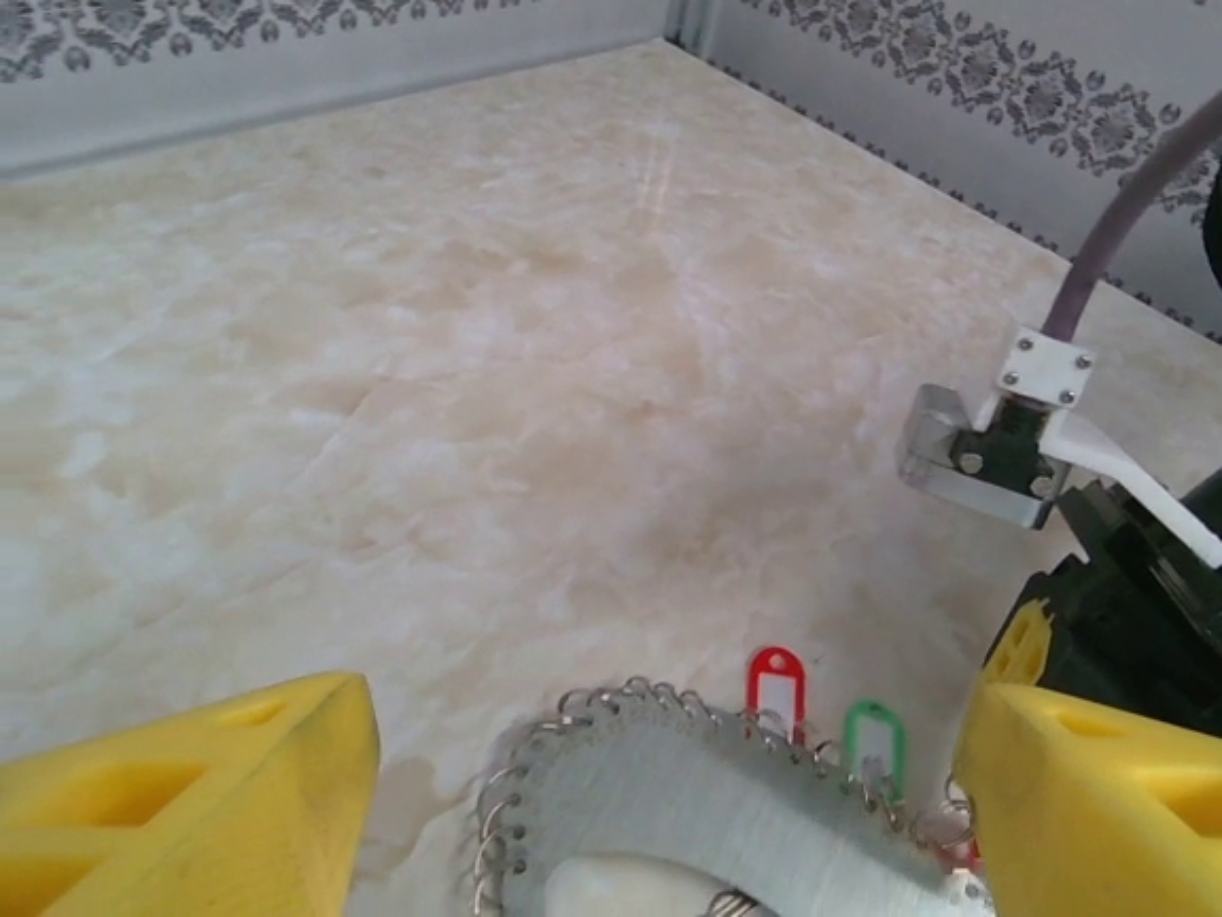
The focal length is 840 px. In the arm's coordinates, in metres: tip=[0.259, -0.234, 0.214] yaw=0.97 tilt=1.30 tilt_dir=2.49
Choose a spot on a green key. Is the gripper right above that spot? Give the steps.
Green key: at (873, 739)
Going straight down, the gripper lands: below the image
Gap right in the image: about 0.120 m
Gap up in the image: about 0.109 m
Image right, in the arm's axes = (cos(yaw), sin(yaw)) = (cos(0.97), sin(0.97)) = (0.565, 0.825)
Image up, in the arm's axes = (-sin(yaw), cos(yaw)) = (-0.825, 0.565)
Move = gap right * image right + gap up * image up = 0.120 * (0.565, 0.825) + 0.109 * (-0.825, 0.565) = (-0.022, 0.161) m
New position = tip + move = (0.259, -0.234) + (-0.022, 0.161) = (0.237, -0.073) m
Distance to move = sqrt((-0.022)^2 + 0.161^2) = 0.162 m
Lined up (within 0.02 m)? 0.162 >= 0.02, so no
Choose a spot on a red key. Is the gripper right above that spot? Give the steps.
Red key: at (773, 676)
Going straight down, the gripper lands: below the image
Gap right in the image: about 0.082 m
Gap up in the image: about 0.131 m
Image right, in the arm's axes = (cos(yaw), sin(yaw)) = (cos(0.97), sin(0.97)) = (0.565, 0.825)
Image up, in the arm's axes = (-sin(yaw), cos(yaw)) = (-0.825, 0.565)
Move = gap right * image right + gap up * image up = 0.082 * (0.565, 0.825) + 0.131 * (-0.825, 0.565) = (-0.062, 0.142) m
New position = tip + move = (0.259, -0.234) + (-0.062, 0.142) = (0.197, -0.092) m
Distance to move = sqrt((-0.062)^2 + 0.142^2) = 0.155 m
Lined up (within 0.02 m)? 0.155 >= 0.02, so no
